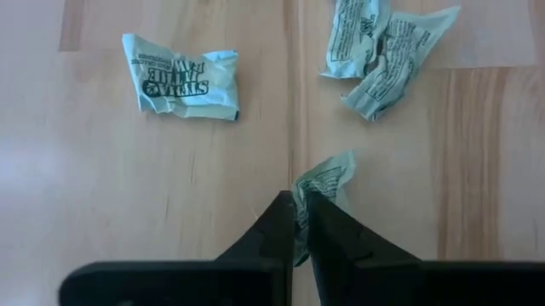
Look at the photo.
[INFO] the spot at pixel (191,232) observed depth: 115 mm.
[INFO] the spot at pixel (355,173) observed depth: 111 mm.
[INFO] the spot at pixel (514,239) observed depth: 100 mm.
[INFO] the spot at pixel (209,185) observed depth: 117 mm.
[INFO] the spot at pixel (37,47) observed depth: 139 mm.
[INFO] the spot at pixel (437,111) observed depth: 111 mm.
